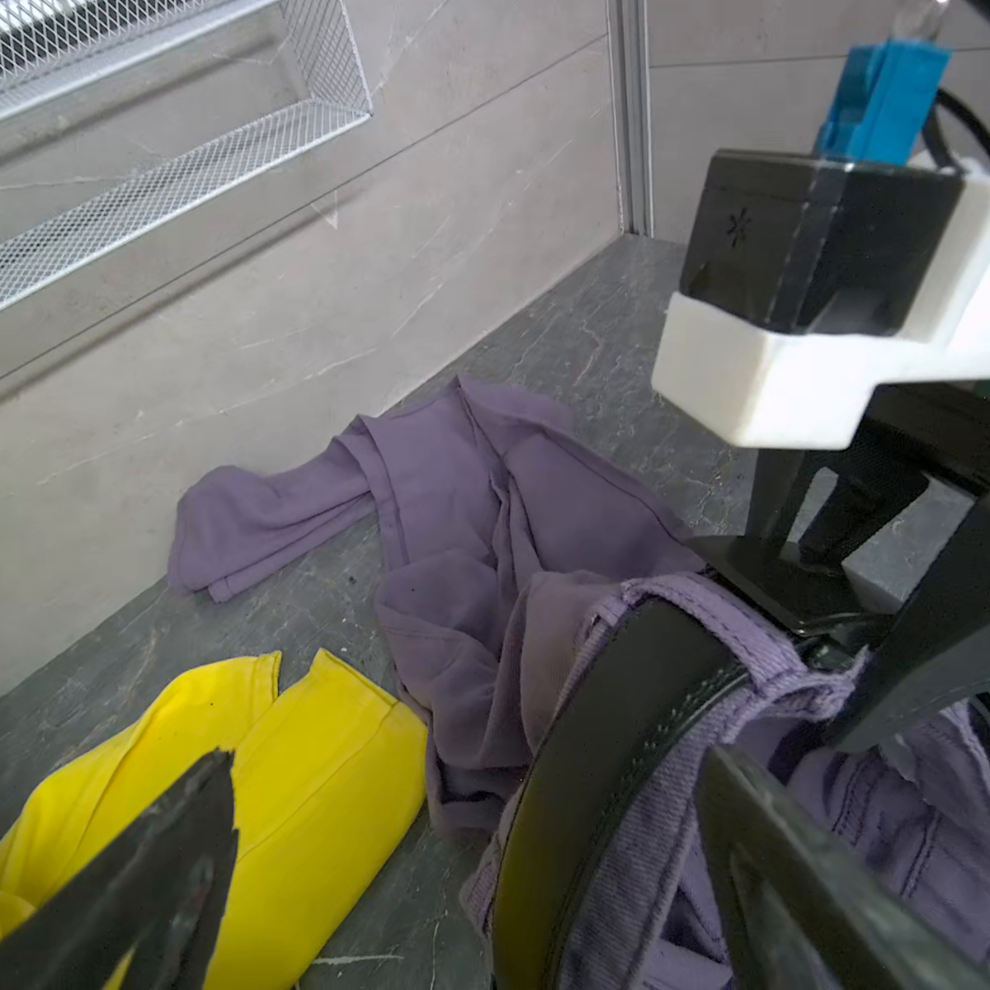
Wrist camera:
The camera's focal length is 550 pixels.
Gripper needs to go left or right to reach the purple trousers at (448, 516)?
Left.
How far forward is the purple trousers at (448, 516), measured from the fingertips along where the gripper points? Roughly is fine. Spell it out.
Three hundred eighty-nine millimetres.
